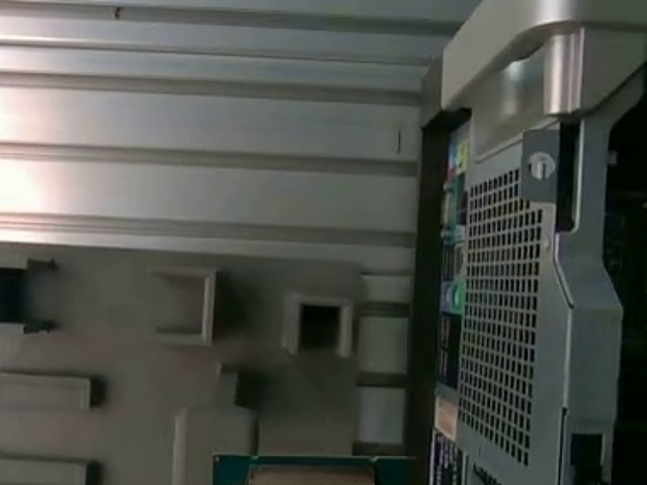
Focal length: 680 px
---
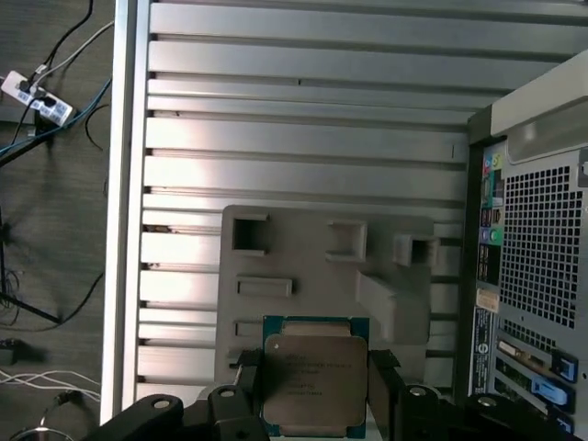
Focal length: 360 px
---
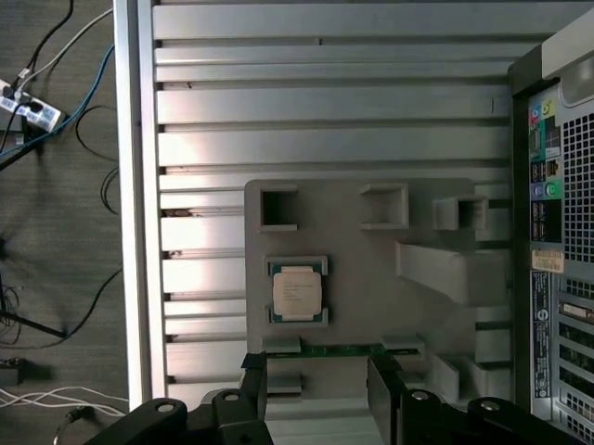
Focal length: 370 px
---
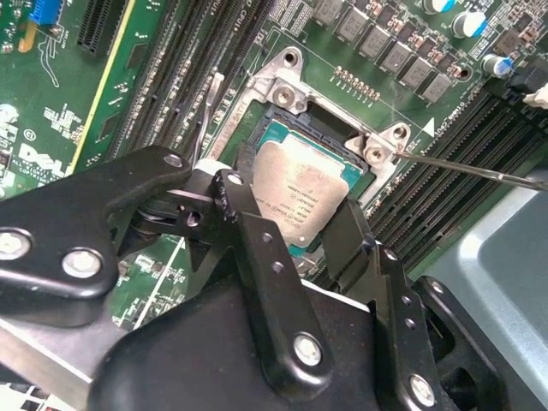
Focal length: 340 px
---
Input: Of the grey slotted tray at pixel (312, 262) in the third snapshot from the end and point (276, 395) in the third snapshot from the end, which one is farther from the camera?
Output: The grey slotted tray at pixel (312, 262) in the third snapshot from the end is farther.
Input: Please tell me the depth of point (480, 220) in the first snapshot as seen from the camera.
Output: Point (480, 220) in the first snapshot sits about 0.310 m away.
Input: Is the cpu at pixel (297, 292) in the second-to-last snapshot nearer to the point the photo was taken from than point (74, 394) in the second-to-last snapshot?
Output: yes
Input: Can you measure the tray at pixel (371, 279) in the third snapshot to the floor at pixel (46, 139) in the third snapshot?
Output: Approximately 1.202 m.
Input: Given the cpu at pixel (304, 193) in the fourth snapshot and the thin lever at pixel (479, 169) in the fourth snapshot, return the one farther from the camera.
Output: Farther: the cpu
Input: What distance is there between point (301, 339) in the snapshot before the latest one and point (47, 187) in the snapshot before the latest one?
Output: Roughly 1.142 m.
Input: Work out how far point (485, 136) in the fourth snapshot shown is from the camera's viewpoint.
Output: The depth is 0.144 m.
